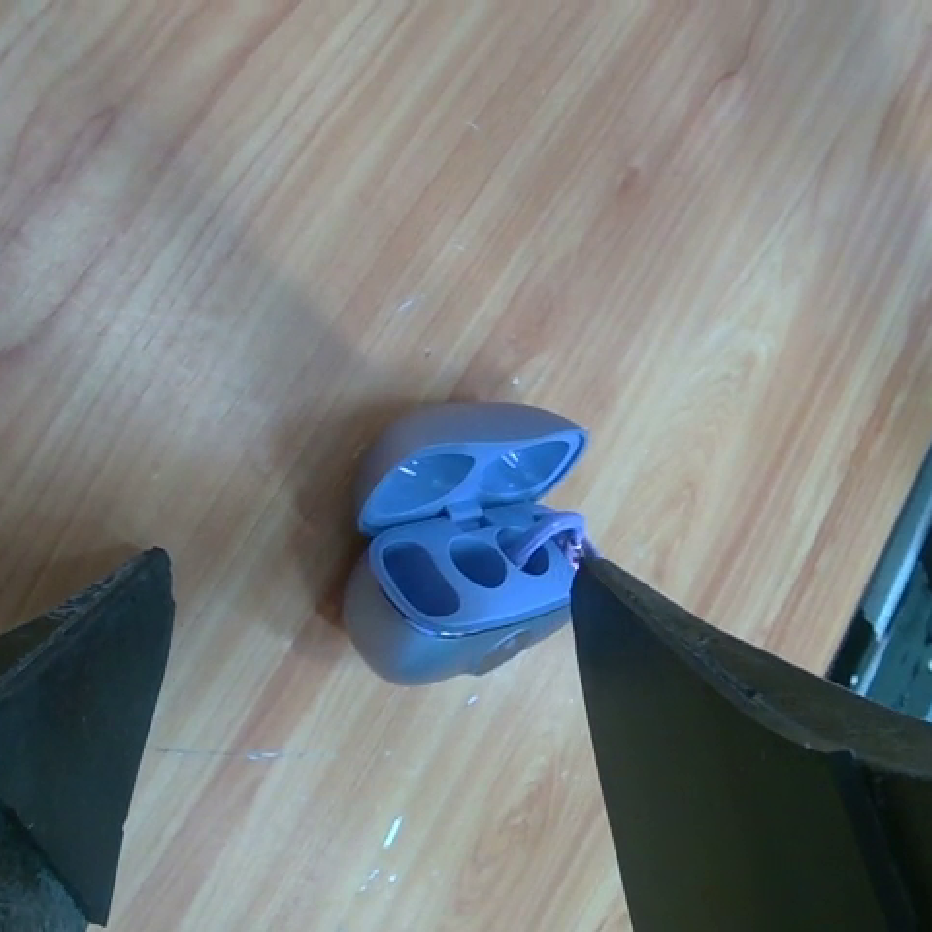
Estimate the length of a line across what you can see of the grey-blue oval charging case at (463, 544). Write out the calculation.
Actual size ≈ 5.6 cm
Endpoints: (450, 675), (477, 405)
Size in pixels = √((477 − 450)² + (675 − 405)²) = 271 px
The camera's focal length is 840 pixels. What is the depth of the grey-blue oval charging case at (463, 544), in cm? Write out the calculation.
Distance = focal length × actual size / size in pixels = 840 × 5.6 / 271 = 17.4 cm
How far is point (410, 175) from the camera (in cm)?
17.3
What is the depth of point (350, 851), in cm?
20.0
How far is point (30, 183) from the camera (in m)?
0.127
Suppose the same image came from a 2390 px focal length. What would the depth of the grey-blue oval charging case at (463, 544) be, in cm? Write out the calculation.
Distance = focal length × actual size / size in pixels = 2390 × 5.6 / 271 = 49.4 cm
